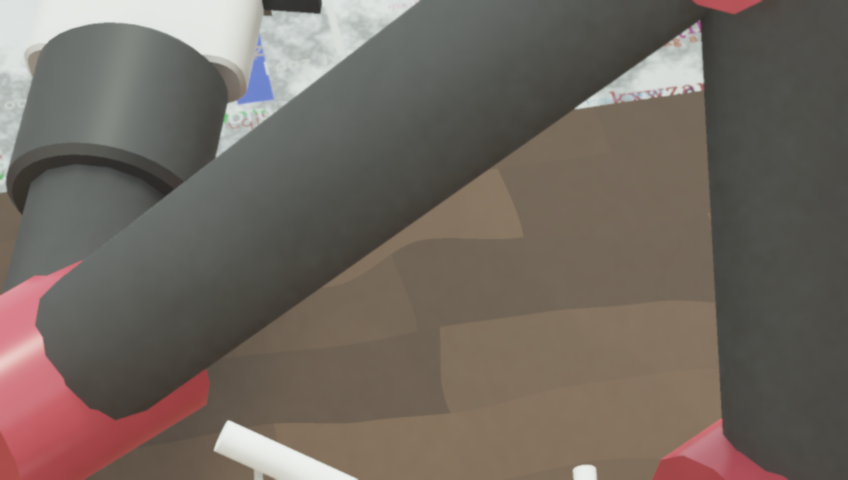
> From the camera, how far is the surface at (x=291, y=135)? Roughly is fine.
around 877 mm
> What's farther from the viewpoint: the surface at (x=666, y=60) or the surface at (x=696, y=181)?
the surface at (x=666, y=60)
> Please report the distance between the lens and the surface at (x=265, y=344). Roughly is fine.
around 1143 mm
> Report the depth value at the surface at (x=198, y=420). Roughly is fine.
around 1117 mm
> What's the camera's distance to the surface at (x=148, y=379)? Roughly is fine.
around 943 mm
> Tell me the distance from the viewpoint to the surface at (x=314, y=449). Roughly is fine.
around 1106 mm
